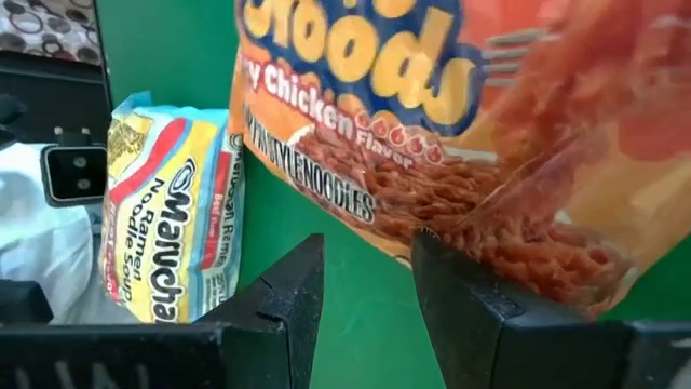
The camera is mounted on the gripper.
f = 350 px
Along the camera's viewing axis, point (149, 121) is 20 centimetres out.
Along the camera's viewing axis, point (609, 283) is 7 centimetres out.
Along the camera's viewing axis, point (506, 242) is 8 centimetres out.
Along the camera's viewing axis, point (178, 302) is 17 centimetres out.
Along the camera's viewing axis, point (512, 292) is 7 centimetres out.
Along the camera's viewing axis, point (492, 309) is 6 centimetres out.
